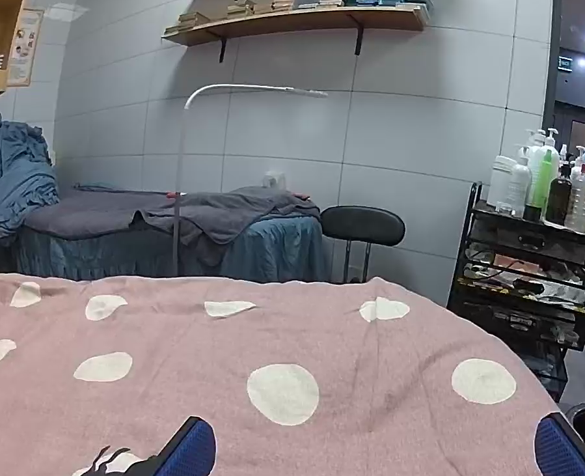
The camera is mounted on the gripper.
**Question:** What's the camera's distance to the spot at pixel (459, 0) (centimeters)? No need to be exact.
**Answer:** Around 125 centimeters.

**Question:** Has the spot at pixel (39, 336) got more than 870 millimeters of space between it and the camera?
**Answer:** No.

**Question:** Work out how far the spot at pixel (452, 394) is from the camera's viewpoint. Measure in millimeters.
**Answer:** Around 321 millimeters.

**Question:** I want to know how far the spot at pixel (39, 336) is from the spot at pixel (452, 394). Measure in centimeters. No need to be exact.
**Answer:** Around 51 centimeters.

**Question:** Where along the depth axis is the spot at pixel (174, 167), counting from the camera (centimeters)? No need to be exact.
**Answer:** Around 200 centimeters.

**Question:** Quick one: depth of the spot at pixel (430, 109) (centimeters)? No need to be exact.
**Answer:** Around 137 centimeters.

